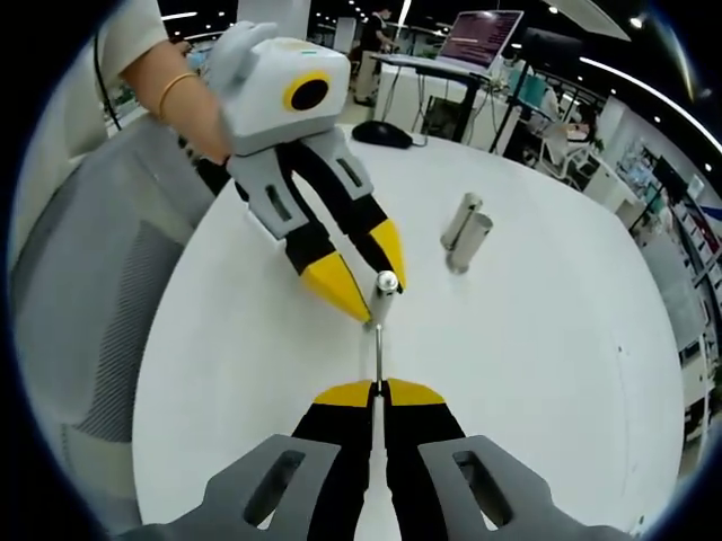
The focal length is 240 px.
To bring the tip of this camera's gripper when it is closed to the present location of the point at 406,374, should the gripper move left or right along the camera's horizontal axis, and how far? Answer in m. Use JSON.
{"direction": "right", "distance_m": 0.021}

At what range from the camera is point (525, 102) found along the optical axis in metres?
1.08

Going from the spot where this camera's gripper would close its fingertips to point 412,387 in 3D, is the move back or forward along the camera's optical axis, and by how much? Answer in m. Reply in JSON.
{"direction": "back", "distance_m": 0.028}

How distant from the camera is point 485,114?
1.43 m

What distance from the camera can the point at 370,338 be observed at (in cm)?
18.1

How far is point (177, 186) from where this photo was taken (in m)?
0.21

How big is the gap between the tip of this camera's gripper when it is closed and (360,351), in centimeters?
5.0

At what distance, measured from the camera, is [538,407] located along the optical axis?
0.16 m

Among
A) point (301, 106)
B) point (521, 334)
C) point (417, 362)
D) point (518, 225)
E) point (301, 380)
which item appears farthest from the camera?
point (518, 225)

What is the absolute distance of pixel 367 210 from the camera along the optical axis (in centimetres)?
15.2

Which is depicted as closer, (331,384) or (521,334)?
(331,384)

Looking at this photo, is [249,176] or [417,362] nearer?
[249,176]

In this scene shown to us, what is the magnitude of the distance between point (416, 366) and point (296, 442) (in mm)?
133

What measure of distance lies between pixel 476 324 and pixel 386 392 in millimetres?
134

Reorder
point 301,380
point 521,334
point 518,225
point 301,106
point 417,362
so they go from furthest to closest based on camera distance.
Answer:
1. point 518,225
2. point 521,334
3. point 417,362
4. point 301,380
5. point 301,106

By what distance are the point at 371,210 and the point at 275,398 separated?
146 mm

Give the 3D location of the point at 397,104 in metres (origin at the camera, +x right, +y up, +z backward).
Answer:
(0.198, 1.385, -1.573)

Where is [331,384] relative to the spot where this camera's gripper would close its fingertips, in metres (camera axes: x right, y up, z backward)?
(-0.034, -0.016, -0.030)

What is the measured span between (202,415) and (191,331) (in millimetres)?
71

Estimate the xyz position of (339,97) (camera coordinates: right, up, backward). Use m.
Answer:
(-0.020, 0.106, -0.113)

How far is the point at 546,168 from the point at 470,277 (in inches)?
88.28

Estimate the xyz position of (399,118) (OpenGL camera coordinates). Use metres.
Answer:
(0.220, 1.289, -1.662)

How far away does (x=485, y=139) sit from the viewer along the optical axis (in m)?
1.59

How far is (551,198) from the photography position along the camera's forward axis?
0.40 m

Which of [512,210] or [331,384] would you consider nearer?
[331,384]

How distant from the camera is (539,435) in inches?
5.47

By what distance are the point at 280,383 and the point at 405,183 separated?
0.938ft
